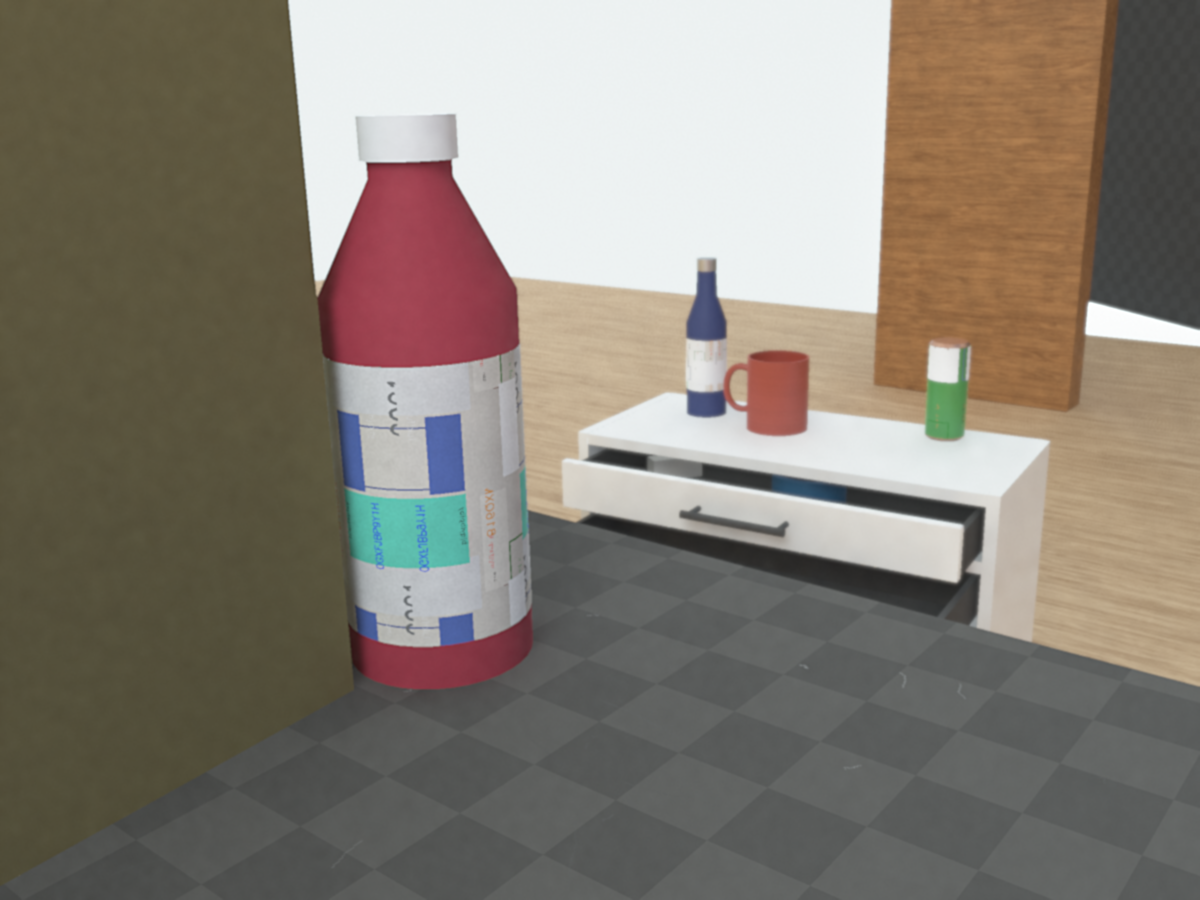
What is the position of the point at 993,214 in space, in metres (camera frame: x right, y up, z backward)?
(1.130, 0.676, -3.347)

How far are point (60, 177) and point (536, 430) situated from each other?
3.04m

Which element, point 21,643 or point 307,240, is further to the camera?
point 307,240

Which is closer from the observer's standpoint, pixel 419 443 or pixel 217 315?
pixel 217 315

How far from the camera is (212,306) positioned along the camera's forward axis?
30.6cm

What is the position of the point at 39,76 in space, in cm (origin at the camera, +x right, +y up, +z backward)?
(-12.5, 8.3, -25.9)

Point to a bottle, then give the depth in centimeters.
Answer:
(426,420), 34.4 centimeters

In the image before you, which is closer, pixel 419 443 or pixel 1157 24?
pixel 419 443

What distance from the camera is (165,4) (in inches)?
11.09

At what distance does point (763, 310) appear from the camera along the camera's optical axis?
5.05m

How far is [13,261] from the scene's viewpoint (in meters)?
0.26

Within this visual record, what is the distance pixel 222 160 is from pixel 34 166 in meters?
0.05

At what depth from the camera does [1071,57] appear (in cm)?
311.6

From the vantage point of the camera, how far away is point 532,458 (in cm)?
305.2

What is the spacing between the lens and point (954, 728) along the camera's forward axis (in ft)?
1.11

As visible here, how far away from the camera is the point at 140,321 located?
289 millimetres

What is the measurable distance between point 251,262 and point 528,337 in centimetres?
431.1

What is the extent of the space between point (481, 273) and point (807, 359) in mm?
1306
